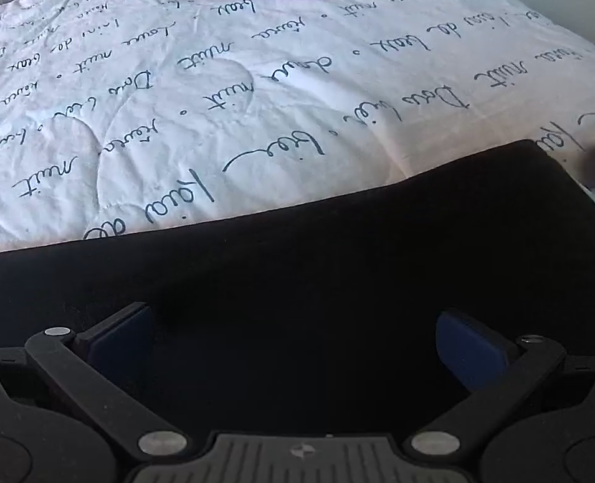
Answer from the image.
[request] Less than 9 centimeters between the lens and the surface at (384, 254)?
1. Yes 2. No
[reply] 2.
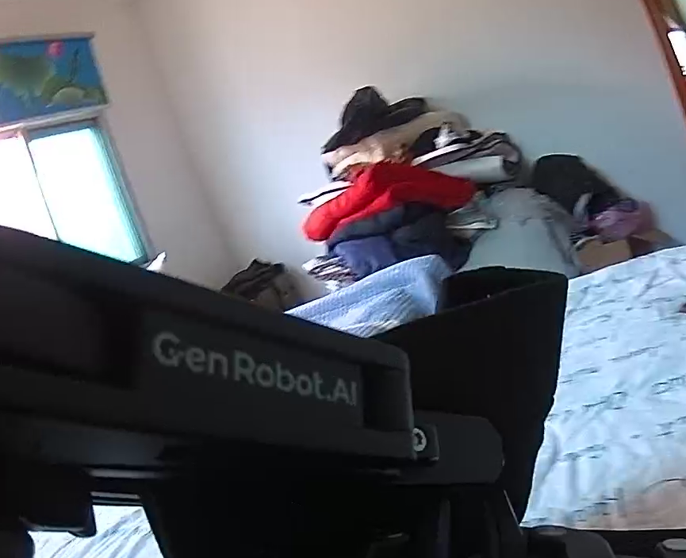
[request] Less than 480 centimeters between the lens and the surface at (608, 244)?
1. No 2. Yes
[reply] 2.
